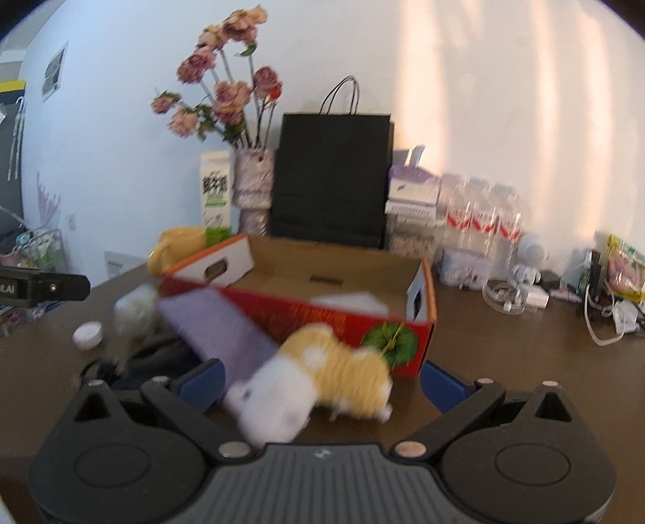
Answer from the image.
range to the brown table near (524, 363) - 34 cm
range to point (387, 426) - 25 cm
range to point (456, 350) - 37 cm
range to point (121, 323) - 31 cm
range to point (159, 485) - 4 cm
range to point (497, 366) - 33 cm
